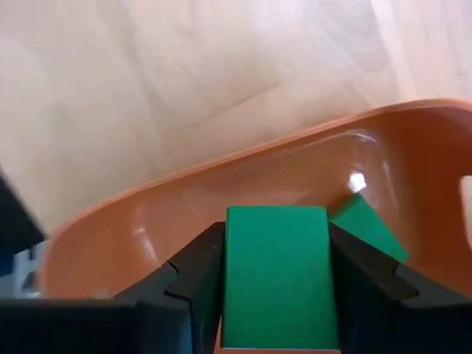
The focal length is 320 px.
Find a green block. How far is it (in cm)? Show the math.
Location: (280, 305)
Edges: (225, 277), (330, 277)
Size in the image = 330 - 225 = 105 px
Actual size ≈ 2.7 cm
Depth = focal length × actual size / size in the image = 320 × 2.7 / 105 = 8.2 cm
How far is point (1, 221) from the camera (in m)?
0.16
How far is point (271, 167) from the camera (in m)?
0.15
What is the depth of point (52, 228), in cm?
15.8
